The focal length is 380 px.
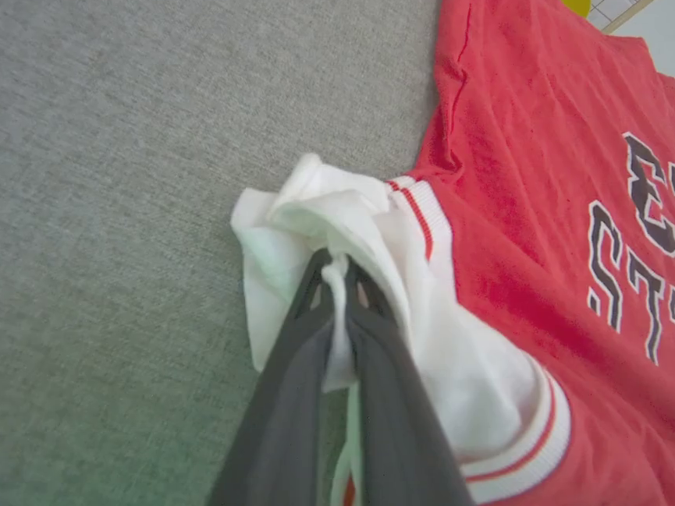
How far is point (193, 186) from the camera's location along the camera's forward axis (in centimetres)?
11.2

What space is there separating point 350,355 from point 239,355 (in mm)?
38

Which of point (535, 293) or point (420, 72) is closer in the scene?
point (535, 293)

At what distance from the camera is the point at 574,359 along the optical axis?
14.7 centimetres

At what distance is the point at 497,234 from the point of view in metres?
0.142

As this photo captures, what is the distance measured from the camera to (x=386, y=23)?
0.566 feet

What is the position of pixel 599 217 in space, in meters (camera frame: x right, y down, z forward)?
(0.131, -0.018, 0.192)

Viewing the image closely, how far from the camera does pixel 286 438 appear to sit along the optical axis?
2.45 inches

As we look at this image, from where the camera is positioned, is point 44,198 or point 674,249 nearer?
point 44,198

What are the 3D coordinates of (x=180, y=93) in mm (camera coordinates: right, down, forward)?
(-51, -52, 118)

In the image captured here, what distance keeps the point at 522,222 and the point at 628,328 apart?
75 mm

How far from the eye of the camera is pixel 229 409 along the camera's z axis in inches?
4.05

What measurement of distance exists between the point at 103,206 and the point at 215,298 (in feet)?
0.130

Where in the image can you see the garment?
(494,383)

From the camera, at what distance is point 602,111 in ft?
0.750

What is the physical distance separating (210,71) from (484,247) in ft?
0.376

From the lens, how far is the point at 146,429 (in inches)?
3.70

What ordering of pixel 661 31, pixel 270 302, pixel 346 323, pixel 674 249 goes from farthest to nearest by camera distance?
pixel 661 31 → pixel 674 249 → pixel 270 302 → pixel 346 323
